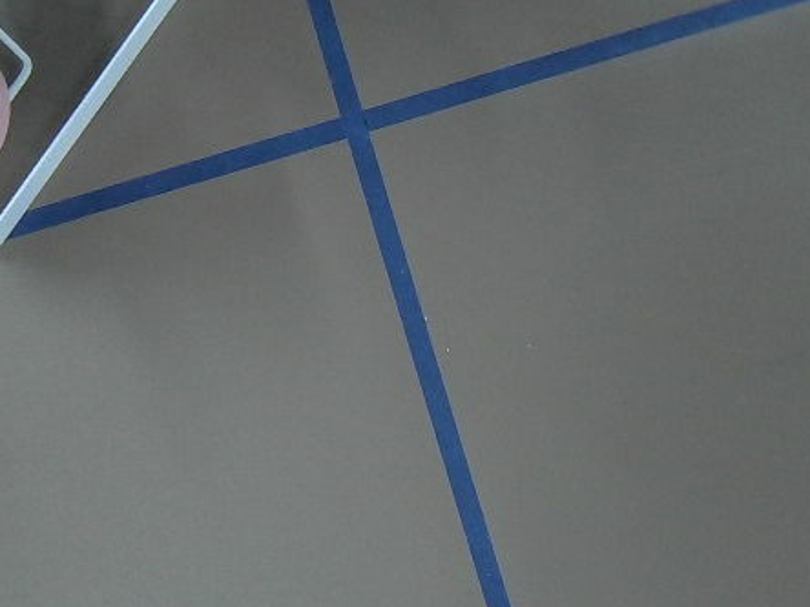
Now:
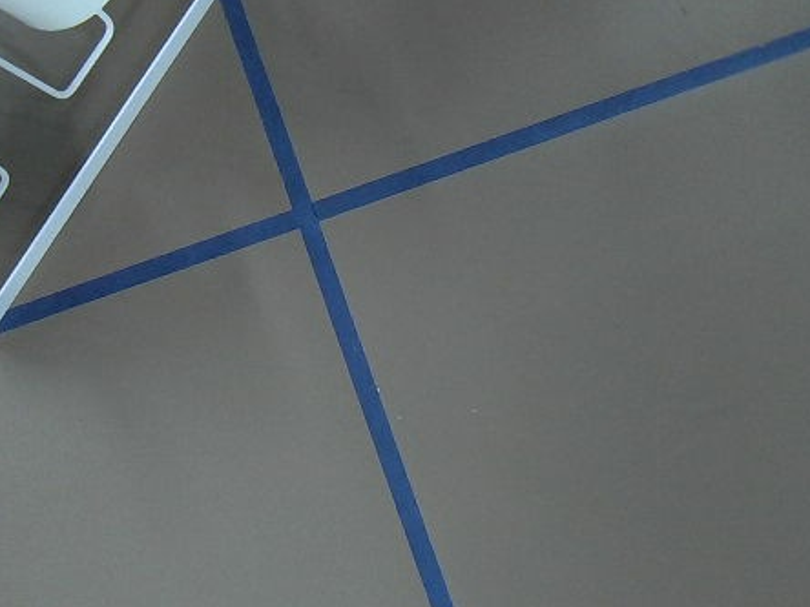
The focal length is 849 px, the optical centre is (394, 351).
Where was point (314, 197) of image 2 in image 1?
[365, 105]
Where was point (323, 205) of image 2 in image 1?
[375, 113]
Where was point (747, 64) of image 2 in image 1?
out of view
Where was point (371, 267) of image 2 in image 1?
[423, 184]
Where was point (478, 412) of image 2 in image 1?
[531, 348]
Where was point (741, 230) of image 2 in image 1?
out of view
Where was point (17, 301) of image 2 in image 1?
[36, 203]
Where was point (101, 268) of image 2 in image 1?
[129, 172]
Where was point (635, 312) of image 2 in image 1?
[707, 248]
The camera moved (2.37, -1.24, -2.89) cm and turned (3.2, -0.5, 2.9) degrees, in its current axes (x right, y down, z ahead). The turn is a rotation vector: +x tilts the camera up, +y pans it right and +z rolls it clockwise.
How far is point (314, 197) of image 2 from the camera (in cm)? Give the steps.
Match in image 1: (365, 105)
Lens distortion: small
Without the rotation = (365, 105) rotated by (-3.2, 0.5, -2.9) degrees = (362, 157)
Parallax in x = 362 − 314 = 48 px
Pixels from centre = 362 − 394 = -32 px
Depth = (focal length × move right − pixels from centre × move ahead) ÷ parallax = (849 × 2.37 − (-32) × (-2.89)) ÷ 48 = (2012.13 − 92.48) ÷ 48 = 1919.65 ÷ 48 = 40.0 cm
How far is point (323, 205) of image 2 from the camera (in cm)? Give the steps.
Match in image 1: (375, 113)
Lens distortion: small
Without the rotation = (375, 113) rotated by (-3.2, 0.5, -2.9) degrees = (372, 164)
Parallax in x = 372 − 323 = 49 px
Pixels from centre = 372 − 394 = -22 px
Depth = (focal length × move right − pixels from centre × move ahead) ÷ parallax = (849 × 2.37 − (-22) × (-2.89)) ÷ 49 = (2012.13 − 63.58) ÷ 49 = 1948.55 ÷ 49 = 39.8 cm
